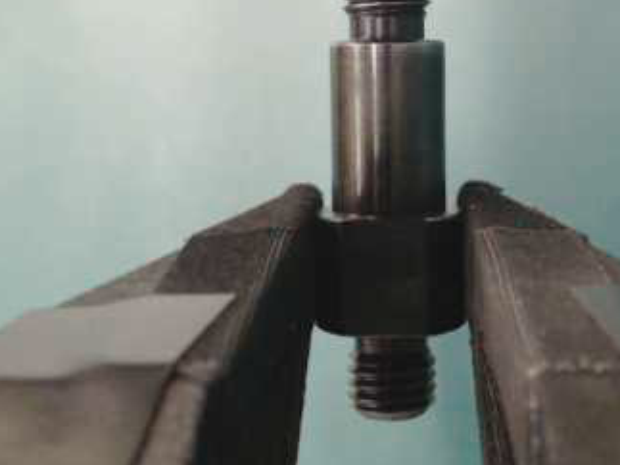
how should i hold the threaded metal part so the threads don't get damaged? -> grip the smooth middle section
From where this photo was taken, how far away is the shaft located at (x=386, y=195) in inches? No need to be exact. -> 6 inches
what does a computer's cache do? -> it keeps frequently used data close at hand so it can be reached faster.
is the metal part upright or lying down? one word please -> upright
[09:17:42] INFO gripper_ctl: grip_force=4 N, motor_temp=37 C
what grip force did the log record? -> the log recorded a grip force of 4 N.
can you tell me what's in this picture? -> two dark gripper fingers are on either side of a dark metal part with threaded ends, against a plain pale blue-green background.
